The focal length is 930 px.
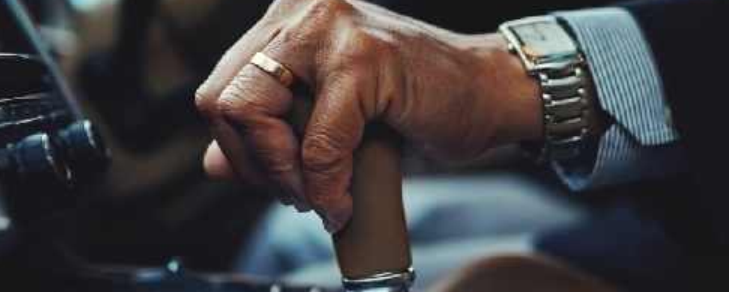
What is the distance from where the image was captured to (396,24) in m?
0.56

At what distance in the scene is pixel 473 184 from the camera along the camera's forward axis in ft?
4.63

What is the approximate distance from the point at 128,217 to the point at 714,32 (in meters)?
0.83

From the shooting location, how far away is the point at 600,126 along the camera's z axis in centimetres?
65

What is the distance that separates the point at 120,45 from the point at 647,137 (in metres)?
0.84

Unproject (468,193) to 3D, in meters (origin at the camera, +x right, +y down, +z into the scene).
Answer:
(0.15, 0.07, 1.33)

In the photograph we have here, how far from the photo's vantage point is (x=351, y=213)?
1.66ft

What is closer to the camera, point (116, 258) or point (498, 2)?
point (116, 258)

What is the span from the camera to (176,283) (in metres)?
0.65

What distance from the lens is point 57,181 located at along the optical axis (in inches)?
21.3

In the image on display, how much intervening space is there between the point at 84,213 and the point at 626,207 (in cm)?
60

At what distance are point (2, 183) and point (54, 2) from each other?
109cm

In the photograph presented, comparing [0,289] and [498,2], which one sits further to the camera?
[498,2]

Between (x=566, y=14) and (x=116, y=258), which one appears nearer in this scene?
(x=566, y=14)

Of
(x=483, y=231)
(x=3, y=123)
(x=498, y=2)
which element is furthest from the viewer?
(x=498, y=2)

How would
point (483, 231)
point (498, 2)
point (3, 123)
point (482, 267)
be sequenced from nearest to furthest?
point (3, 123), point (482, 267), point (483, 231), point (498, 2)

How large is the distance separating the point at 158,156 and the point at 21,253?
0.77m

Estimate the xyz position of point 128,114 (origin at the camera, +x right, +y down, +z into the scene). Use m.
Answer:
(-0.32, -0.04, 1.26)

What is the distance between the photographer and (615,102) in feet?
2.10

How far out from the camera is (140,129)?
50.2 inches

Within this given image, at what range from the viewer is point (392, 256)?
502 mm

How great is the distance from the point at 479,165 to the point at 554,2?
281 mm

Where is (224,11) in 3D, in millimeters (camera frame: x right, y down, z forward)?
(-193, -186, 1293)
